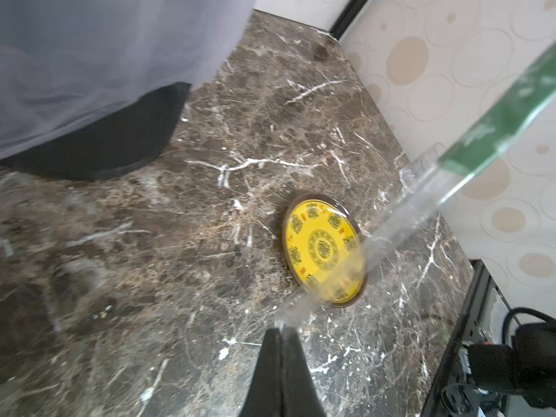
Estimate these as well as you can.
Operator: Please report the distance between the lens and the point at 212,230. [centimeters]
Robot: About 26.0 cm
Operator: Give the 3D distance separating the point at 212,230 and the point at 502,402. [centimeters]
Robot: About 56.3 cm
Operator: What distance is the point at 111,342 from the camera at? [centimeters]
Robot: About 18.3 cm
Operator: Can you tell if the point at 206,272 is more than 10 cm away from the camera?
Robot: Yes
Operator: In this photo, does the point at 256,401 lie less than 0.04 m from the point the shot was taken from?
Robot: No
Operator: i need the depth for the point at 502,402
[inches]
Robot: About 15.7 in
